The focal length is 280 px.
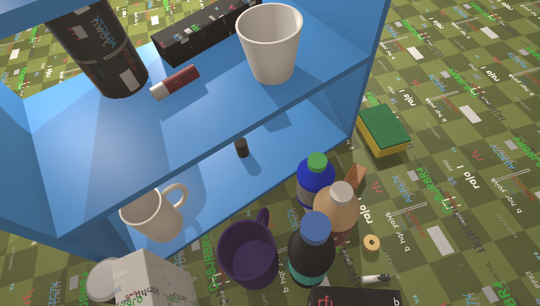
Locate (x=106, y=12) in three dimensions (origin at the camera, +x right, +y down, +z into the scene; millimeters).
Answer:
(-189, -161, 324)

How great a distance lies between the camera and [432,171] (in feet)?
1.79

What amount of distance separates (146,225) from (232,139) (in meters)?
0.20

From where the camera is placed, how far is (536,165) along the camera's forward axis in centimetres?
53.5

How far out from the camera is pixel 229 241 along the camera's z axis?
1.433ft

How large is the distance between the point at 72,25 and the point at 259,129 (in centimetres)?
37.5

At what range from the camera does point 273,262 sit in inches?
15.39

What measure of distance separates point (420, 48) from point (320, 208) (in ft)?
1.91

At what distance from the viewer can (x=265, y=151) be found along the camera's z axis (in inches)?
23.03

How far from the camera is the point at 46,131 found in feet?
1.26

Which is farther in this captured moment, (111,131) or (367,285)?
(367,285)

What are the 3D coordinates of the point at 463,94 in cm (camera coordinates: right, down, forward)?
(43.9, -13.4, 63.9)

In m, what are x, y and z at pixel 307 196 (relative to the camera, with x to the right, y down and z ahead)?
(0.063, 0.073, 0.477)

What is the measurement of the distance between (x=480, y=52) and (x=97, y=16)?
82.4 centimetres

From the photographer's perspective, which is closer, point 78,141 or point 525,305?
point 78,141

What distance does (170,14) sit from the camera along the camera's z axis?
35.45 inches

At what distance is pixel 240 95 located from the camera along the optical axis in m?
0.39

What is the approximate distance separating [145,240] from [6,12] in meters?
0.43

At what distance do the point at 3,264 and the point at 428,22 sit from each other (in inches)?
43.99

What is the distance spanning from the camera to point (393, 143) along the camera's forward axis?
54.1 cm
